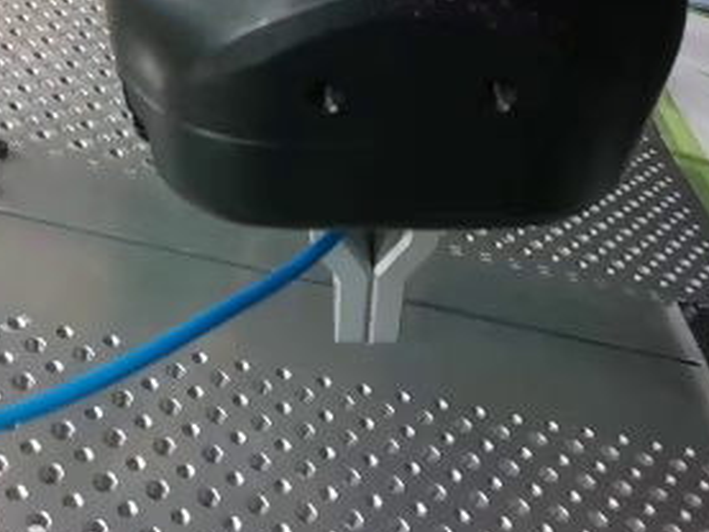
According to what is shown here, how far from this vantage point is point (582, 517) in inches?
14.17

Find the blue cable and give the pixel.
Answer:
[83, 384]

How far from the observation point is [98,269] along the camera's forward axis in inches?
14.49

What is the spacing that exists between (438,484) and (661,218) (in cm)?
34.4

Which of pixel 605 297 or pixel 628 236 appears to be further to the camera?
pixel 628 236

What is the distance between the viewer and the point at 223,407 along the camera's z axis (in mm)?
335

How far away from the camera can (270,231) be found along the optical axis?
43.4 cm

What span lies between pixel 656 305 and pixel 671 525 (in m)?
0.171

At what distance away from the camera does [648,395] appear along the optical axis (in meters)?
0.441

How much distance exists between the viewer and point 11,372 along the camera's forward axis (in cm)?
31.1

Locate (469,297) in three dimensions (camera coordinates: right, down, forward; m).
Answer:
(0.066, 0.018, 0.450)

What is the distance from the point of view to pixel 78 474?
0.289 meters

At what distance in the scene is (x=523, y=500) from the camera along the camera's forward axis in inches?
14.00

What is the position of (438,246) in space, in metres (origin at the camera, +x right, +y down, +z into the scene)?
(0.051, -0.012, 0.478)

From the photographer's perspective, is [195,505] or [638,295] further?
[638,295]

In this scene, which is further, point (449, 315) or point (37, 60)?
point (37, 60)

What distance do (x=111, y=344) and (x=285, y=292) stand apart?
98 mm

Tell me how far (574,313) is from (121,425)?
0.922ft
